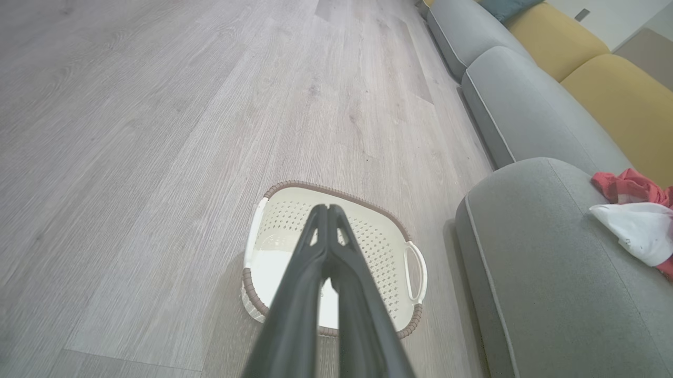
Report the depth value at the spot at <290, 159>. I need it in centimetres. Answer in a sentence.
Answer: The spot at <290, 159> lies at roughly 70.6 cm from the camera.
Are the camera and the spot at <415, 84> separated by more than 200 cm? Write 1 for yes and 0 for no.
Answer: 0
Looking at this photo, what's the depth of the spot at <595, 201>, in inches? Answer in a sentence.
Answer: The distance between the lens and the spot at <595, 201> is 20.3 in.
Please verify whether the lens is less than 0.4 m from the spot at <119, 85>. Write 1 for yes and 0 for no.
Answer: 0
